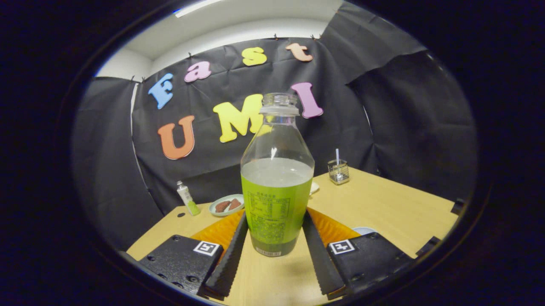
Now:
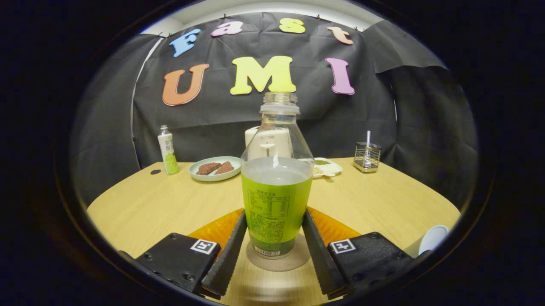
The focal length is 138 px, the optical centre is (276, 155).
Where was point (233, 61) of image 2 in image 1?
[213, 109]
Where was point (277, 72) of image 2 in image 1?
[253, 113]
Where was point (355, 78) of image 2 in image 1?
[321, 97]
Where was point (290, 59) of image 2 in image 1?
[261, 96]
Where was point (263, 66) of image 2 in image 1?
[240, 110]
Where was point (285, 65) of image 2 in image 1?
[258, 104]
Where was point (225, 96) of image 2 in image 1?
[217, 144]
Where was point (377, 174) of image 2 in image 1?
[349, 183]
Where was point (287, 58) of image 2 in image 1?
[258, 96]
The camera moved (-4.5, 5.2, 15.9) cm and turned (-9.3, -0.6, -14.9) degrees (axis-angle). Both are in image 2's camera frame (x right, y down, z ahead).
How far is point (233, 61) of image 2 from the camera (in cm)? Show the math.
Match in image 1: (213, 109)
Lens distortion: too large to triangulate
Estimated depth: about 54.1 cm
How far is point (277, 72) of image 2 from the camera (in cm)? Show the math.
Match in image 1: (253, 113)
Lens distortion: too large to triangulate
Estimated depth: about 58.7 cm
